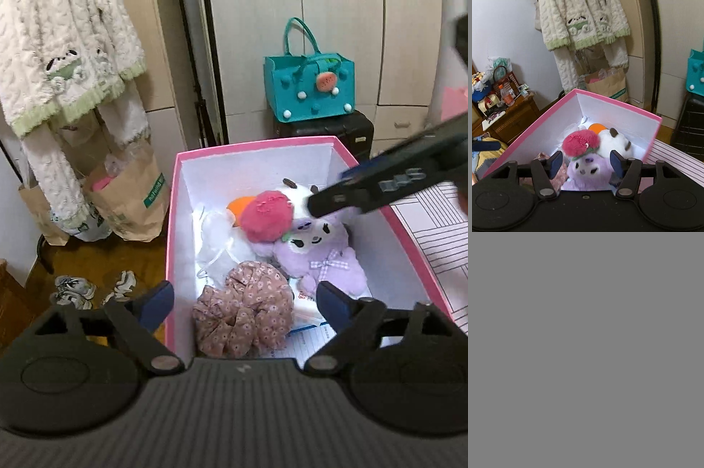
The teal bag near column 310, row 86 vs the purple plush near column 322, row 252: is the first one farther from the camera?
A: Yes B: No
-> A
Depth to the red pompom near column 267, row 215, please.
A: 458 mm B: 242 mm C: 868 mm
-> B
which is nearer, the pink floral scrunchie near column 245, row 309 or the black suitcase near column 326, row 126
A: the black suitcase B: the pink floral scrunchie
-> B
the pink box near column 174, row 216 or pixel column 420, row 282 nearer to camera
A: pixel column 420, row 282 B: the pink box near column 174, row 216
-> A
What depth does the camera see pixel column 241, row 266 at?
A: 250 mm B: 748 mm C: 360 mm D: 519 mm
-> A
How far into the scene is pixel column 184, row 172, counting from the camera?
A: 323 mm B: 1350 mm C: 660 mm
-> A
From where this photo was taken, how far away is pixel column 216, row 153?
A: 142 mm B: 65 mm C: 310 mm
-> C
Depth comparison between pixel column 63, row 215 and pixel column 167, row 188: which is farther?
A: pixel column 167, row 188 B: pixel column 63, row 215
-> A
